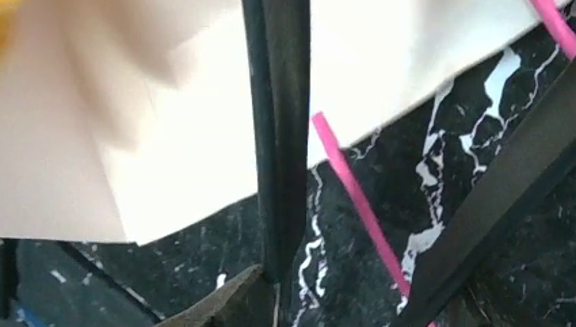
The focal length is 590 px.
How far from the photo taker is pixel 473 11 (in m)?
0.151

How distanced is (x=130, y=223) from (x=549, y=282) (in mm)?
152

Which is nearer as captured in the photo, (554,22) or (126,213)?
(554,22)

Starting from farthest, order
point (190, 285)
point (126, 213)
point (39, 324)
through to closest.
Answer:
point (39, 324) → point (190, 285) → point (126, 213)

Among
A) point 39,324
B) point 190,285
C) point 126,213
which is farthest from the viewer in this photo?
point 39,324

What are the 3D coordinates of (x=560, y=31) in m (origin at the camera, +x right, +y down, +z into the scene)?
(0.066, -0.032, 0.136)

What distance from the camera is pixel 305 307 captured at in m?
0.215

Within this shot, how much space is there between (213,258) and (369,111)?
101 mm

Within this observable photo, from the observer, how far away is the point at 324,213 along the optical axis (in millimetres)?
199

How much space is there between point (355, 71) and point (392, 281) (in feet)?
0.222

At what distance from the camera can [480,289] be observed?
11.4 centimetres

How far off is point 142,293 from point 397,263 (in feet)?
0.466

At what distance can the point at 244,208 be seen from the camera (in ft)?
0.739

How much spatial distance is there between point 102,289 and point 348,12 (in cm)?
20.6

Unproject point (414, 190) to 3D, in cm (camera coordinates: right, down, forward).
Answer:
(3.8, 0.8, 17.5)

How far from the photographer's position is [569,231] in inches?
5.71

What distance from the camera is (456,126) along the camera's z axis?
0.529 feet

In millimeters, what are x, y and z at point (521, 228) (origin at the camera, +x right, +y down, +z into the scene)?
(64, 18, 154)

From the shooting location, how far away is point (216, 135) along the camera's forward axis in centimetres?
21.0

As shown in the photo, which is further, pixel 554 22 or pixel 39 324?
pixel 39 324

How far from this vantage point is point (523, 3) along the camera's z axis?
0.466 ft

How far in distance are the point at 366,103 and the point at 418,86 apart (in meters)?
0.017
